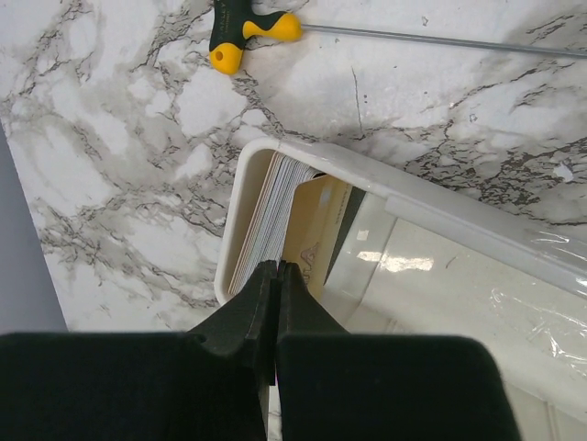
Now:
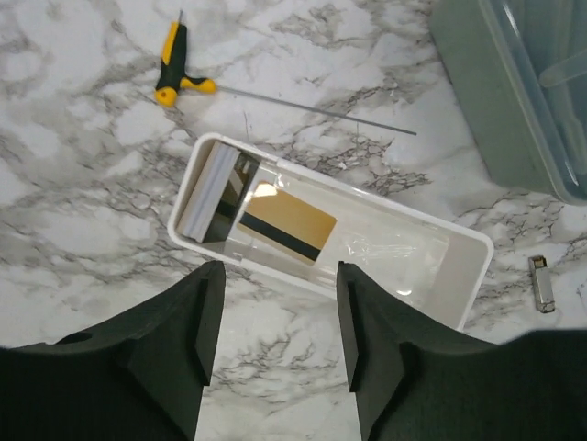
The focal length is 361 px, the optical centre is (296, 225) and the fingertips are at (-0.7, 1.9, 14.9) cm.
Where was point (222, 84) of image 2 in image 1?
[312, 19]
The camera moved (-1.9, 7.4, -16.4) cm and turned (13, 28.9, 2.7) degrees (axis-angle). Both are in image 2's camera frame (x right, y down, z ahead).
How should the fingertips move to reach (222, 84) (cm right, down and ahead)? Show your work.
Same point in image 1: (312, 19)
Lens distortion: small
Corrected for the turn = (312, 19) rotated by (-13, -28.9, -2.7) degrees = (116, 105)
Disparity in x = 116 - 222 = -106 px
Pixels from centre = 116 - 296 = -180 px
Depth = (focal length · move right - pixels from centre · move ahead) / disparity = (361 · (-1.9) - (-180) · (-16.4)) / (-106) = (-685.9 - 2952) / (-106) = -3637.9 / (-106) = 34.3 cm
Right of the camera = (x - centre x) · depth / focal length = (222 - 296) · 34.3 / 361 = -7.0 cm
Down from the camera = (y - centre y) · depth / focal length = (84 - 225) · 34.3 / 361 = -13.4 cm
Offset = (right, down, depth) - fingertips = (-7.0, -13.4, 34.3) - (-0.7, 1.9, 14.9) = (-6.3, -15.3, 19.4) cm
Would the fingertips close on that exact spot? no
